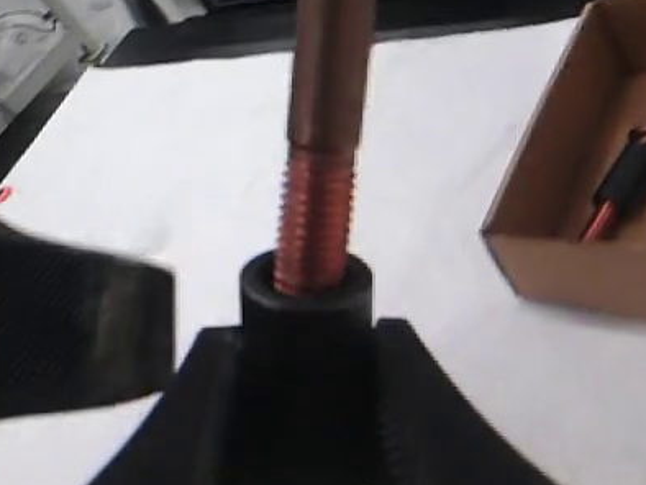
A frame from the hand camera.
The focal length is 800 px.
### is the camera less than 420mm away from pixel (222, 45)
no

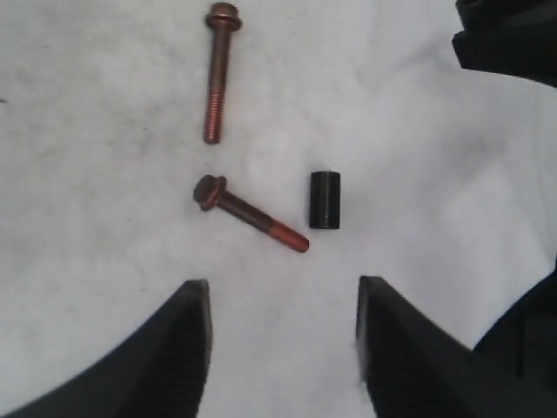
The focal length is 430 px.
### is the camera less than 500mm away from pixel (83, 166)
yes

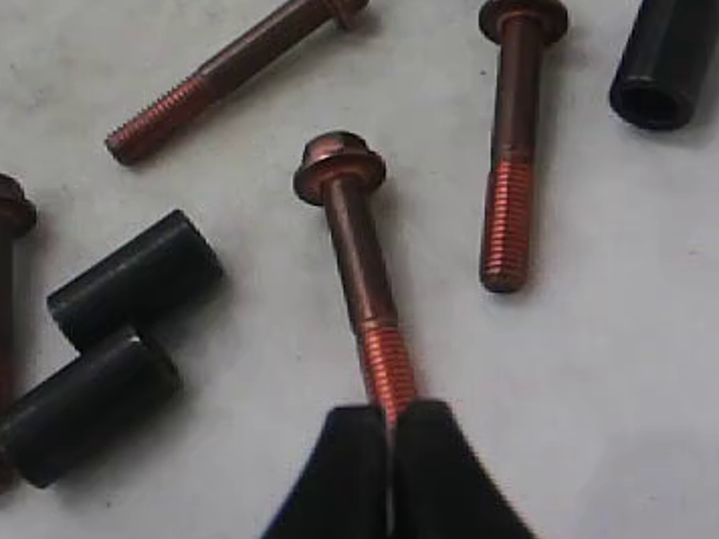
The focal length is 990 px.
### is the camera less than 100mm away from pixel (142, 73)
no

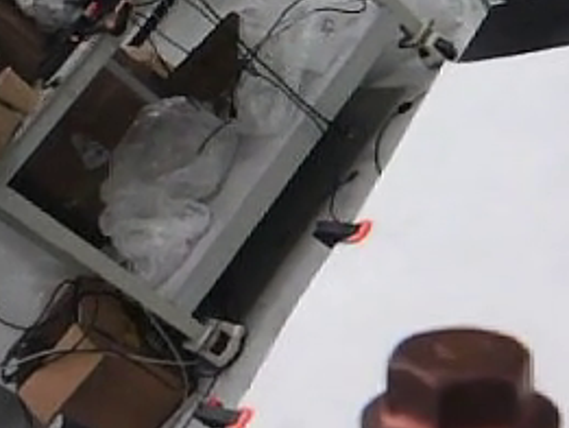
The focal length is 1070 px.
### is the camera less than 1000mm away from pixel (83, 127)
no

